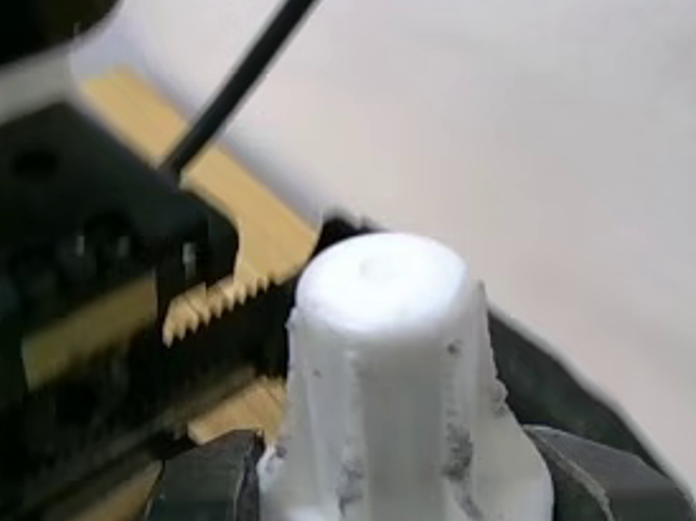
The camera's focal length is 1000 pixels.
How much distance separates the camera from the point at (11, 484) (m)? Roughly is fine. Use a full sentence. The range from the camera to the point at (11, 484) is 0.13 m.
Which of the point at (133, 412) and the point at (422, 489) is at the greater distance from the camera? Use a full sentence. Of the pair the point at (133, 412) and the point at (422, 489), the one farther out is the point at (133, 412).
What is the true 3D distance from the point at (422, 489) to the point at (118, 458) (m)? Roughly is fine. Use a full sentence. The actual distance between the point at (422, 489) and the point at (118, 458) is close to 0.08 m.
what is distance of the point at (501, 82) to the camera
(in m) Roughly is fine. Use a full sentence. The estimated depth of the point at (501, 82) from the camera is 0.32 m.
Would you say the point at (118, 458) sits under 0.3 m away from the camera? True or false? true
Tell me the distance from the viewpoint to the point at (610, 484). (in m) Roughly is fine. Use a full sentence. The point at (610, 484) has a depth from the camera of 0.08 m.
Along the viewing direction, how far away is the point at (496, 202) (m)? Roughly is fine. Use a full sentence. The estimated depth of the point at (496, 202) from the camera is 0.35 m.
